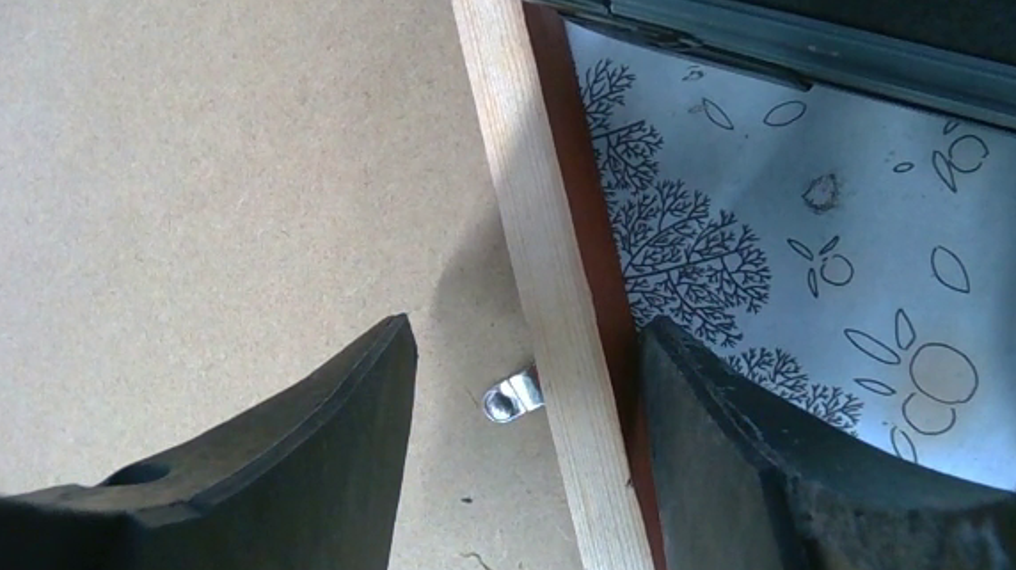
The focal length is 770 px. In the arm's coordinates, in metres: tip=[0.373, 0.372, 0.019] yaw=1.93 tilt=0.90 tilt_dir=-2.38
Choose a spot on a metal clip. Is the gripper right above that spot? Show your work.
Metal clip: at (514, 395)
Going straight down, the gripper lands at: (534, 330)
Error right in the picture ≈ -0.004 m
Error up in the picture ≈ -0.013 m
Picture right, in the arm's axes = (cos(yaw), sin(yaw)) = (cos(1.93), sin(1.93)) = (-0.352, 0.936)
Picture up, in the arm's axes = (-sin(yaw), cos(yaw)) = (-0.936, -0.352)
Move = error right × picture right + error up × picture up = -0.004 × (-0.352, 0.936) + (-0.013) × (-0.936, -0.352) = (0.014, 0.001) m
Target = tip + move = (0.373, 0.372) + (0.014, 0.001) = (0.387, 0.373) m
Length of the move = √(0.014² + 0.001²) = 0.014 m
Lined up (within 0.02 m)? 0.014 < 0.02, so yes
